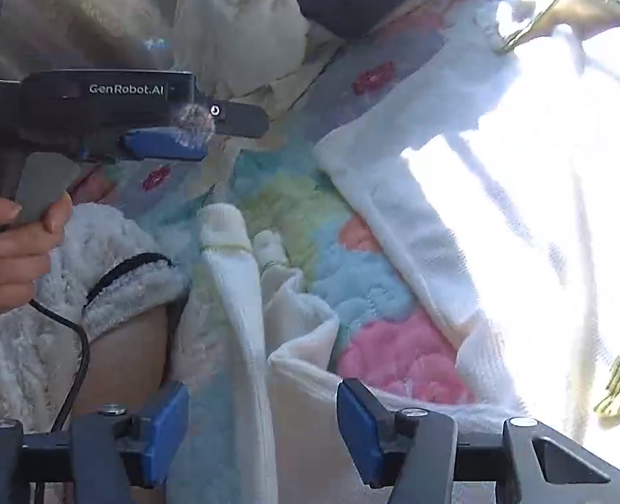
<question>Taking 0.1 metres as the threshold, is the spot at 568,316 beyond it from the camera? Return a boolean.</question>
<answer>true</answer>
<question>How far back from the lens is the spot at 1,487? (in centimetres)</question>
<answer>Roughly 5.9 centimetres.</answer>
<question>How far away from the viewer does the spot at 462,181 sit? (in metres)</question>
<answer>Its depth is about 0.313 metres.</answer>
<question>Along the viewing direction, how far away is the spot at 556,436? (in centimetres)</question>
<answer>8.6 centimetres.</answer>
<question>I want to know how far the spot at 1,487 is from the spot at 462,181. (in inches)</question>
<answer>12.0 inches</answer>
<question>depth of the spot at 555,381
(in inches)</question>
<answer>Looks like 7.8 inches.</answer>
